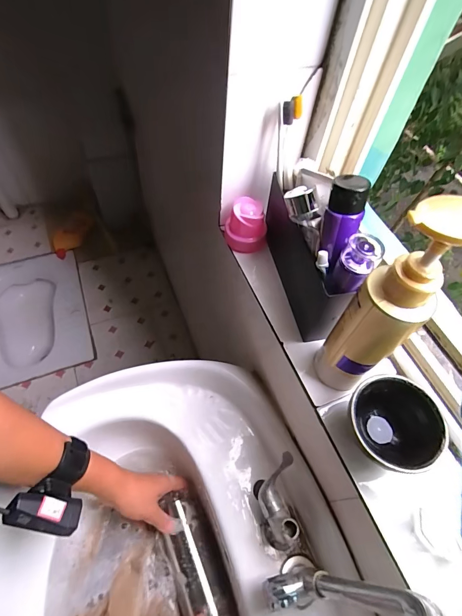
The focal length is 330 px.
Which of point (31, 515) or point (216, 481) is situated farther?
point (216, 481)

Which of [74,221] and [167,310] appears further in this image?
[74,221]

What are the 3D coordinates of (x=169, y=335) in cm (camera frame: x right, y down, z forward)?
(-22.0, 10.1, 120.4)

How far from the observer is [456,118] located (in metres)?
2.165

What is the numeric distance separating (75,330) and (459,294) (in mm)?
2021

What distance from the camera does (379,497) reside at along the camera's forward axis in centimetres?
32.6

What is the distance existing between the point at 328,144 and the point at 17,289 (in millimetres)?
1313

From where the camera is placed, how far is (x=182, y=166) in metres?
1.042

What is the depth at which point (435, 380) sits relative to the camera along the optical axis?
0.382 metres

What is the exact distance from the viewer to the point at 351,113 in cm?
39.3

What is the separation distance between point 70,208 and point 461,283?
6.656 ft

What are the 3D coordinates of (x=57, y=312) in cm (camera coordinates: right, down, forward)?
(-65.7, 1.8, 127.0)

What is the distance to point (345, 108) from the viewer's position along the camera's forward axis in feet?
1.247

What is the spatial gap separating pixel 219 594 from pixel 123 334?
2.931 feet

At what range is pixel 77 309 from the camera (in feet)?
4.079

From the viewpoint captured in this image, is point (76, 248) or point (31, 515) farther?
point (76, 248)

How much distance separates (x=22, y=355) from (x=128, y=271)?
504 mm

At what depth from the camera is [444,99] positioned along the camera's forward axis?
1.648 m

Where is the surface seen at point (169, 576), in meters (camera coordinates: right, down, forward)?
(-0.084, 0.364, 0.454)

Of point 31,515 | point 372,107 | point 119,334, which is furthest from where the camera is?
point 119,334

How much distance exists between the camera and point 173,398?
1.659 feet

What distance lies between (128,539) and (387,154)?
2.277ft

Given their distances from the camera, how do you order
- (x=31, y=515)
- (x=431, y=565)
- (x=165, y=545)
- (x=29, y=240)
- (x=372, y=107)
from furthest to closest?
(x=29, y=240) → (x=165, y=545) → (x=372, y=107) → (x=31, y=515) → (x=431, y=565)
